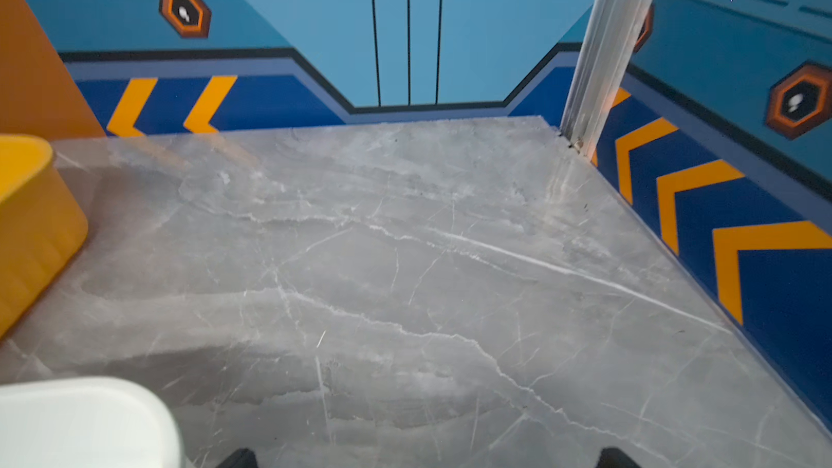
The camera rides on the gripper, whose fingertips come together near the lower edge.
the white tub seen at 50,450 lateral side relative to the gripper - Left.
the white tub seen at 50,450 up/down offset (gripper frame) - Down: 0.046 meters.
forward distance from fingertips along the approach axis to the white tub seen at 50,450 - 0.040 meters.
